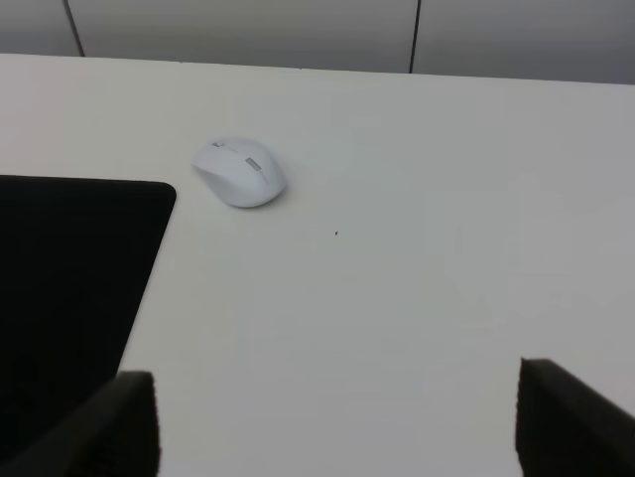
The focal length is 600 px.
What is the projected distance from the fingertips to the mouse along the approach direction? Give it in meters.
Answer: 0.396 meters
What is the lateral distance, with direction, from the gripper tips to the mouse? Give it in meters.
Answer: Left by 0.068 meters
